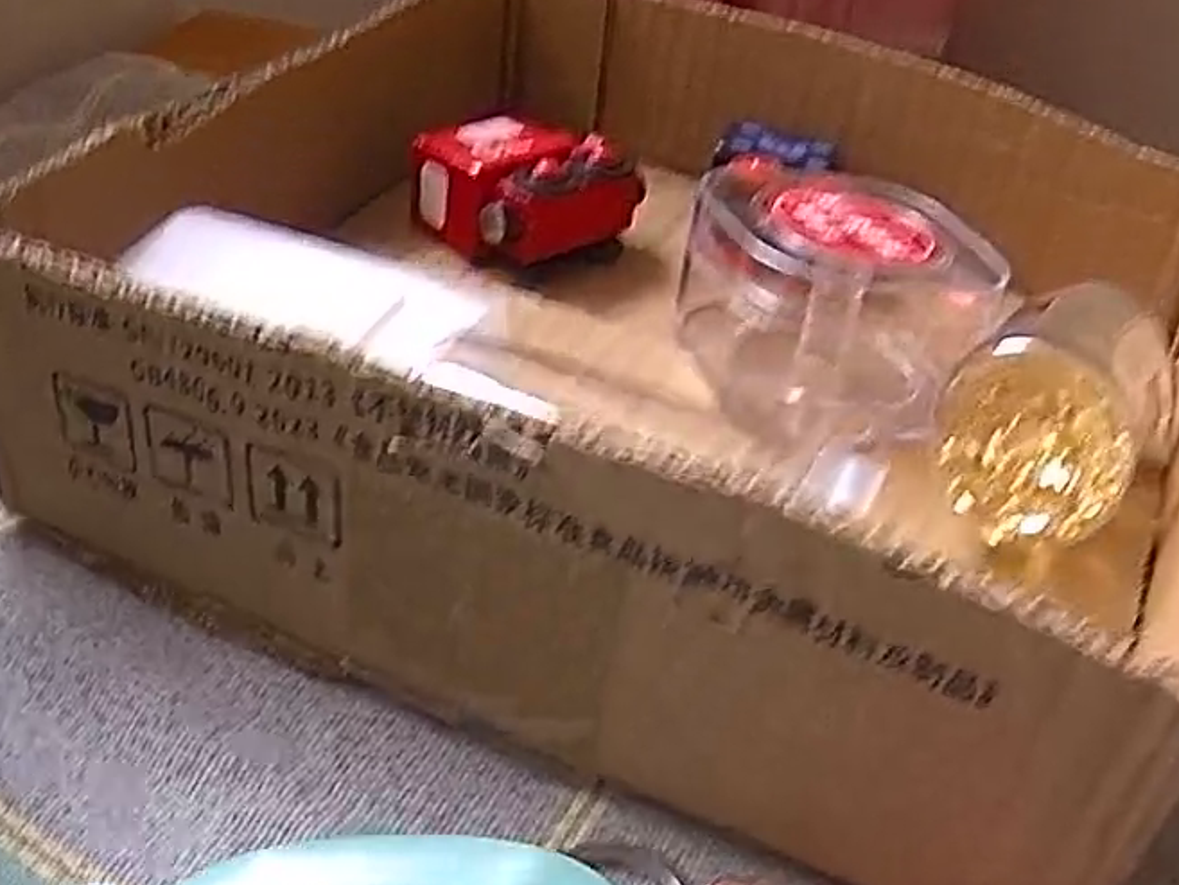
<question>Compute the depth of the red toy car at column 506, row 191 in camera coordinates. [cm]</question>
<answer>34.7 cm</answer>
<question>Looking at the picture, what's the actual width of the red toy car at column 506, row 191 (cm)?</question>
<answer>6.4 cm</answer>
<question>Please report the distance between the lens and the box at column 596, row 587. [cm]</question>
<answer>22.1 cm</answer>
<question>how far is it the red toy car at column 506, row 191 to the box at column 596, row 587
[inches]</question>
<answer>6.6 in</answer>
